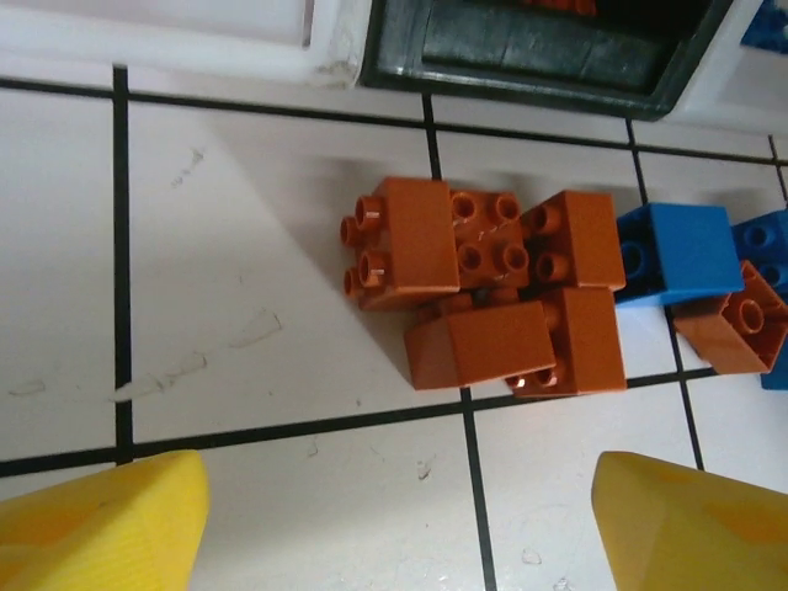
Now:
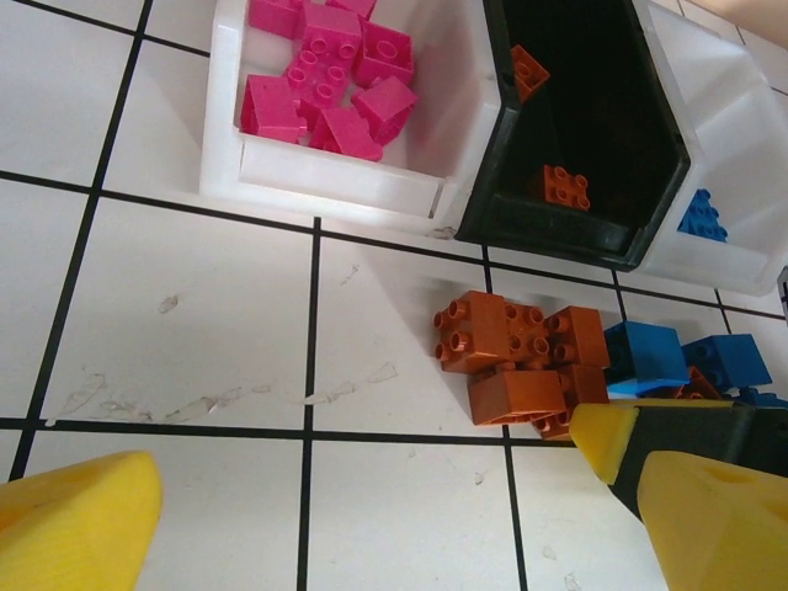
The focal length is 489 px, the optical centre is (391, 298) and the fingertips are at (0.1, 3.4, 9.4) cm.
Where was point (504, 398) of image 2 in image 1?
[452, 358]
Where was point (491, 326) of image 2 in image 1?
[425, 238]
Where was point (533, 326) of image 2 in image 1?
[503, 227]
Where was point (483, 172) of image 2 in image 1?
out of view
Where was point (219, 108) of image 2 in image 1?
out of view
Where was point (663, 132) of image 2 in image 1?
out of view
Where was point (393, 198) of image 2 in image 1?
[233, 12]
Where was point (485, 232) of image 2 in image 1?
[414, 68]
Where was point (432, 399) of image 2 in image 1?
[344, 359]
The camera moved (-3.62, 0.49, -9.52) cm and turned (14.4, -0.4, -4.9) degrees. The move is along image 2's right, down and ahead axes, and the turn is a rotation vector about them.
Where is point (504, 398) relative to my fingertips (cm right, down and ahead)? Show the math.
In image 1: (452, 358)
Lens distortion: small
Corrected for the turn = (452, 358) rotated by (-14.4, 0.4, 4.9) degrees = (448, 495)
Parallax in y = 495 − 398 = 97 px
Pixels from centre = 495 − 298 = 197 px
Depth = (focal length × move down − pixels from centre × move ahead) ÷ parallax = (489 × 0.49 − 197 × (-9.52)) ÷ 97 = (239.61 − (-1875.44)) ÷ 97 = 2115.05 ÷ 97 = 21.8 cm
Right of the camera = (x − centre x) × depth ÷ focal length = (504 − 391) × 21.8 ÷ 489 = 5.0 cm
Down from the camera = (y − centre y) × depth ÷ focal length = (398 − 298) × 21.8 ÷ 489 = 4.5 cm
Offset = (right, down, depth) − fingertips = (5.0, 4.5, 21.8) − (0.1, 3.4, 9.4) = (4.9, 1.1, 12.4) cm
Would closing now pinch that exact spot? no
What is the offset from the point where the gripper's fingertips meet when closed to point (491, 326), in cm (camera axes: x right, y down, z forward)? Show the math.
In image 1: (425, 238)
Lens distortion: small
Corrected for the turn = (425, 238) rotated by (-14.4, 0.4, 4.9) degrees = (428, 365)
Parallax in x = 428 − 491 = -63 px
Pixels from centre = 428 − 391 = 37 px
Depth = (focal length × move right − pixels from centre × move ahead) ÷ parallax = (489 × (-3.62) − 37 × (-9.52)) ÷ (-63) = (-1770.18 − (-352.24)) ÷ (-63) = -1417.94 ÷ (-63) = 22.5 cm
Right of the camera = (x − centre x) × depth ÷ focal length = (491 − 391) × 22.5 ÷ 489 = 4.6 cm
Down from the camera = (y − centre y) × depth ÷ focal length = (326 − 298) × 22.5 ÷ 489 = 1.3 cm
Offset = (right, down, depth) − fingertips = (4.6, 1.3, 22.5) − (0.1, 3.4, 9.4) = (4.5, -2.1, 13.1) cm
Would closing now pinch that exact spot? no
